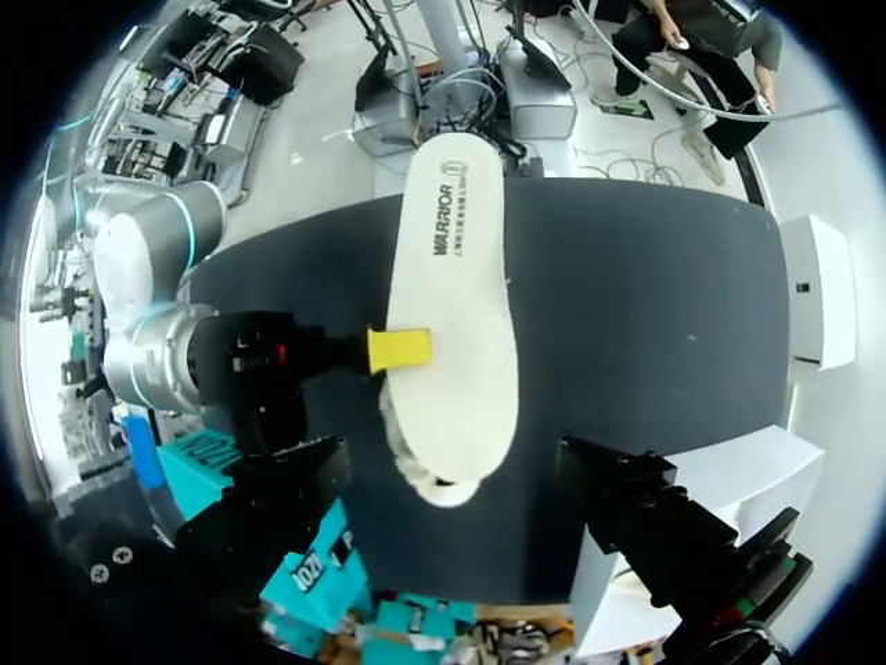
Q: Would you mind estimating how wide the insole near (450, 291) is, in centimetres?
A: 7.5 centimetres.
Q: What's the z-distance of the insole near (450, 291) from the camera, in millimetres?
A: 179 millimetres.
